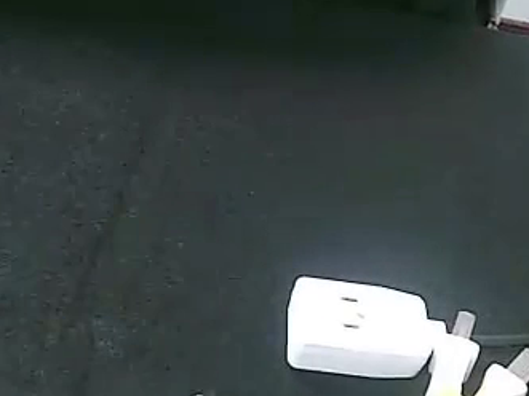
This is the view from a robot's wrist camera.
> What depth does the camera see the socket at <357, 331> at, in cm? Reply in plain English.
The estimated depth of the socket at <357, 331> from the camera is 25.1 cm.
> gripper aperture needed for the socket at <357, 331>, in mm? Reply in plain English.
The width across the socket at <357, 331> works out to 33 mm.
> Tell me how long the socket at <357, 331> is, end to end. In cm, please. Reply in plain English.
Measured along its longest side, the socket at <357, 331> is about 5.3 cm.
